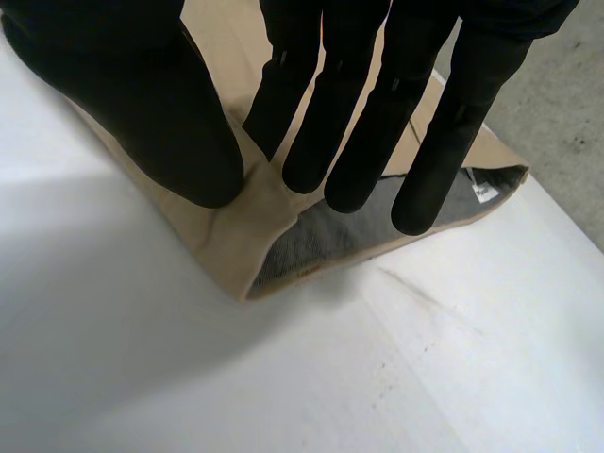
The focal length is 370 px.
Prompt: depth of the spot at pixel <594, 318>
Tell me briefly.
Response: I'd say 0.331 m.

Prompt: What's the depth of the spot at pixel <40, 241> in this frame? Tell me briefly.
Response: The spot at pixel <40, 241> sits about 0.106 m away.

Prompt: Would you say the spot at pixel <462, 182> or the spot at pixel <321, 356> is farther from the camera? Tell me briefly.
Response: The spot at pixel <462, 182> is the more distant one.

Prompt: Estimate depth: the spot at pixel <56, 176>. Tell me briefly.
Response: About 0.121 m from the camera.

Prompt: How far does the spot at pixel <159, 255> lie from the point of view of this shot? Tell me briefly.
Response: 0.125 m, roughly.

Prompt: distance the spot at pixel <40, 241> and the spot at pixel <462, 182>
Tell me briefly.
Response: Around 0.313 m.

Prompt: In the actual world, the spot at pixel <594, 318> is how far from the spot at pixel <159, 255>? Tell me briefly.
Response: approx 0.382 m

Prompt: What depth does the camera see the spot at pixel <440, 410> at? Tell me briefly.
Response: 0.154 m from the camera.

